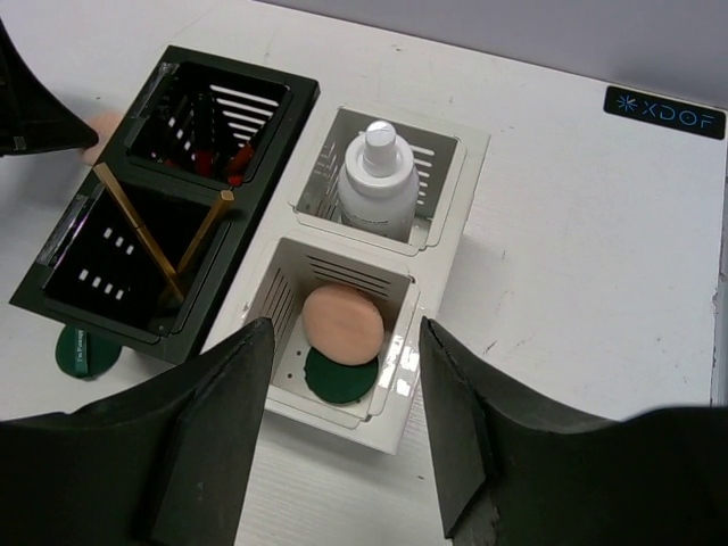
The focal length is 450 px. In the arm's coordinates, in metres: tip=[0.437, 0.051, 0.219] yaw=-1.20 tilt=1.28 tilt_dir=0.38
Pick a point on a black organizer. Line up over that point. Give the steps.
Black organizer: pixel (94, 281)
Where the gripper would land: (361, 399)
Error right in the image ≈ -0.161 m
Error up in the image ≈ 0.060 m
Image right, in the arm's axes = (cos(yaw), sin(yaw)) = (cos(-1.20), sin(-1.20)) = (0.362, -0.932)
Image up, in the arm's axes = (-sin(yaw), cos(yaw)) = (0.932, 0.362)
Move = error right · image right + error up · image up = -0.161 · (0.362, -0.932) + 0.060 · (0.932, 0.362) = (-0.002, 0.172) m
New position = tip + move = (0.437, 0.051) + (-0.002, 0.172) = (0.435, 0.223) m
Distance to move = √((-0.002)² + 0.172²) = 0.172 m
Lined up already (within 0.02 m)? 0.172 ≥ 0.02, so no
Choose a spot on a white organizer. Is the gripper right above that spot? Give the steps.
White organizer: pixel (302, 250)
Where the gripper would land: (361, 399)
Error right in the image ≈ -0.031 m
Error up in the image ≈ 0.069 m
Image right, in the arm's axes = (cos(yaw), sin(yaw)) = (cos(-1.20), sin(-1.20)) = (0.362, -0.932)
Image up, in the arm's axes = (-sin(yaw), cos(yaw)) = (0.932, 0.362)
Move = error right · image right + error up · image up = -0.031 · (0.362, -0.932) + 0.069 · (0.932, 0.362) = (0.053, 0.054) m
New position = tip + move = (0.437, 0.051) + (0.053, 0.054) = (0.490, 0.105) m
Distance to move = √(0.053² + 0.054²) = 0.076 m
Lined up (within 0.02 m)? 0.076 ≥ 0.02, so no
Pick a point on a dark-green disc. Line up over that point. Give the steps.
Dark-green disc: pixel (84, 355)
Where the gripper would land: (361, 399)
Error right in the image ≈ -0.216 m
Error up in the image ≈ 0.034 m
Image right, in the arm's axes = (cos(yaw), sin(yaw)) = (cos(-1.20), sin(-1.20)) = (0.362, -0.932)
Image up, in the arm's axes = (-sin(yaw), cos(yaw)) = (0.932, 0.362)
Move = error right · image right + error up · image up = -0.216 · (0.362, -0.932) + 0.034 · (0.932, 0.362) = (-0.047, 0.214) m
New position = tip + move = (0.437, 0.051) + (-0.047, 0.214) = (0.390, 0.265) m
Distance to move = √((-0.047)² + 0.214²) = 0.219 m
Lined up already (within 0.02 m)? 0.219 ≥ 0.02, so no
